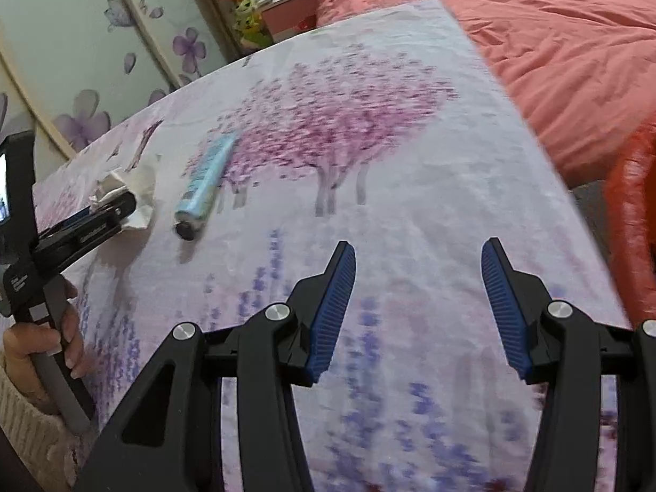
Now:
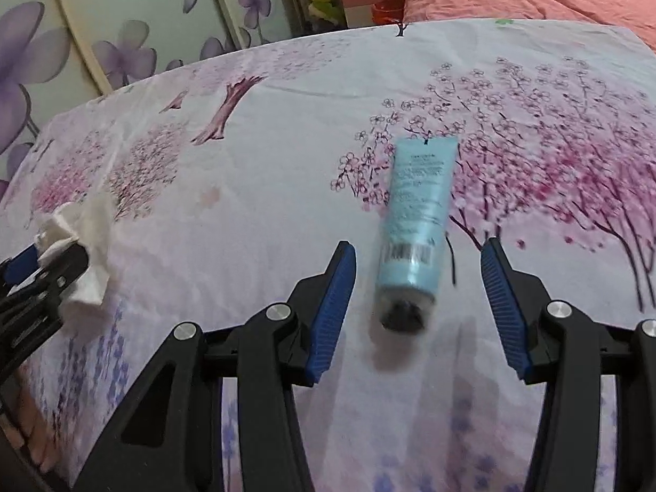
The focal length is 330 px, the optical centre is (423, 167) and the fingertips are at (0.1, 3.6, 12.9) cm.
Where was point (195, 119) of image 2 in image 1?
[126, 159]
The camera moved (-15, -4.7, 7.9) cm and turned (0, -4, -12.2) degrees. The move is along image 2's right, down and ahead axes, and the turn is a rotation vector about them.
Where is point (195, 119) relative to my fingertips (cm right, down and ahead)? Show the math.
Match in image 1: (126, 159)
Lens distortion: too large to triangulate
Estimated depth ≈ 24.6 cm
Right of the camera ≈ -20.8 cm
Down from the camera ≈ -4.4 cm
Offset = (right, down, depth) - fingertips = (-20.8, -4.4, 24.6) - (0.1, 3.6, 12.9) = (-20.9, -8.0, 11.7) cm
If I closed now, would that point be between the fingertips? no
